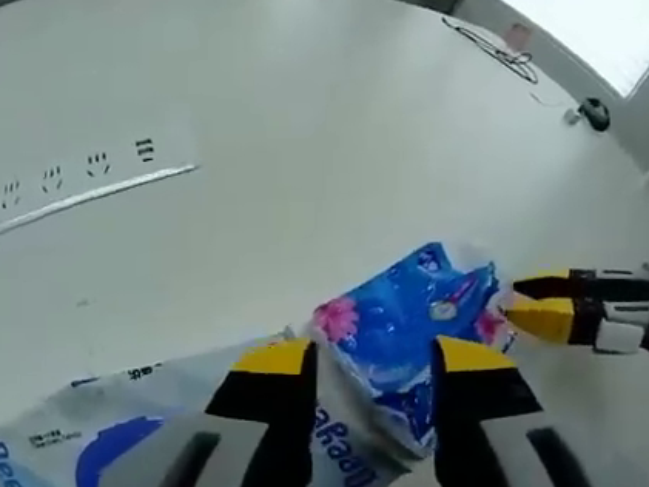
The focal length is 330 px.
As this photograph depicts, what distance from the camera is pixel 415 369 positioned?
165 mm

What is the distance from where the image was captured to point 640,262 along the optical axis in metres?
0.386

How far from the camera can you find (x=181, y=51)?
12.16 inches

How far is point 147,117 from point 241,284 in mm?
174

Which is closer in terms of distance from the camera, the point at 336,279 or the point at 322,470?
the point at 322,470

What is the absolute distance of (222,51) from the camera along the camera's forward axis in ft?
1.089

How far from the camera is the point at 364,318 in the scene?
0.639 ft

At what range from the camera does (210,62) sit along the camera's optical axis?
31.2 cm

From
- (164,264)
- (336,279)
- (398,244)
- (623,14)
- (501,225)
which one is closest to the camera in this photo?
(164,264)

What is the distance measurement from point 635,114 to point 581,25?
63.4 centimetres

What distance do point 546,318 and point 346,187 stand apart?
0.607 ft

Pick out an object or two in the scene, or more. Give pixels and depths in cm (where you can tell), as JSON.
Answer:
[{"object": "blue tissue pack", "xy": [404, 325], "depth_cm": 19.5}, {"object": "white table", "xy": [273, 94], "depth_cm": 30.9}, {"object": "long strip", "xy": [67, 208]}, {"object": "white pack", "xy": [104, 449]}, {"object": "black cable", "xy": [497, 48]}]

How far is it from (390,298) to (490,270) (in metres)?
0.073

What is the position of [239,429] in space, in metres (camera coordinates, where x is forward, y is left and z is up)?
(0.069, 0.022, -0.046)

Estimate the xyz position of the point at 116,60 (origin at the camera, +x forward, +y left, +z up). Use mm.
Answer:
(268, 246, 189)

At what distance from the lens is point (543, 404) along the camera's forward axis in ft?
0.640

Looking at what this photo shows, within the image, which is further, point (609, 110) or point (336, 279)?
point (609, 110)

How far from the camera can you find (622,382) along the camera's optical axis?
0.730ft
